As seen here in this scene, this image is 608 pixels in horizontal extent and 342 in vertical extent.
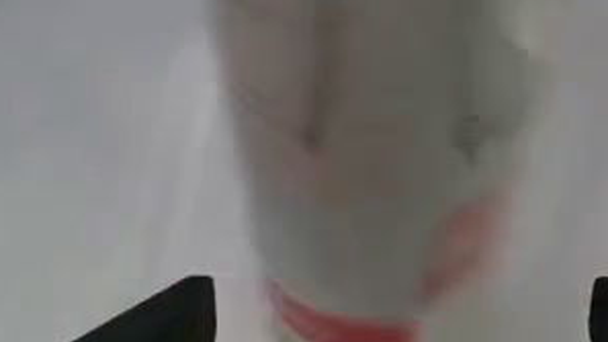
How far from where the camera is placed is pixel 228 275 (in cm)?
20.1

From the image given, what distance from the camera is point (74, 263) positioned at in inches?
8.12

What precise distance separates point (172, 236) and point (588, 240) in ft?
0.427

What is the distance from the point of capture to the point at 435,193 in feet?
0.377

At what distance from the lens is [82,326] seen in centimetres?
19.1

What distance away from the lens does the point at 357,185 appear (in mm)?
112

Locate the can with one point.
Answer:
[357,127]

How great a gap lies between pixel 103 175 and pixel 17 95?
6.0 cm

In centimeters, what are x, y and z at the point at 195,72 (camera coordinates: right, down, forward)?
(-4.2, -3.8, 26.3)

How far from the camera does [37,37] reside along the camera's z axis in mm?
283

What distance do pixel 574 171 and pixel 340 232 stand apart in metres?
0.131

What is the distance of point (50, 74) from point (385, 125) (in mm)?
201

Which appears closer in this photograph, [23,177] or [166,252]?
[166,252]

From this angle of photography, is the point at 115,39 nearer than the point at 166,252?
No

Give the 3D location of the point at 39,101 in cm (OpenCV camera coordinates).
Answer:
(-10.1, -2.6, 25.6)

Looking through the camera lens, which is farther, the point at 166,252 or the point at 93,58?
the point at 93,58

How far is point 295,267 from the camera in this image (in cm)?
13.3

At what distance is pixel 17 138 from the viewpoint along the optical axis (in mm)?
244
